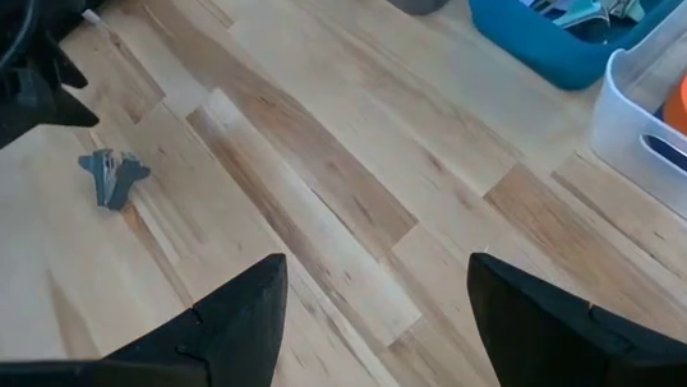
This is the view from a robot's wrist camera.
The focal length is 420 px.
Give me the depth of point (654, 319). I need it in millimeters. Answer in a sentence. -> The estimated depth of point (654, 319) from the camera is 248 mm.
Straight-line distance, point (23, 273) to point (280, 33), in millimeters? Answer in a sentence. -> The segment joining point (23, 273) and point (280, 33) has a length of 343 mm.
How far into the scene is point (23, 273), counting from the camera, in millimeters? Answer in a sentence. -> Seen from the camera, point (23, 273) lies at a depth of 400 mm.
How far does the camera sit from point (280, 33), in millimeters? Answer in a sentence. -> From the look of it, point (280, 33) is 398 mm from the camera.
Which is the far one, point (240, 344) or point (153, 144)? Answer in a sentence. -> Comparing point (240, 344) with point (153, 144), the object at greater depth is point (153, 144).
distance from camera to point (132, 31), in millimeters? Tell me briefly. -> The camera's distance to point (132, 31) comes out to 458 mm.
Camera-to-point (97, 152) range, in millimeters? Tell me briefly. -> The scene depth at point (97, 152) is 381 mm.
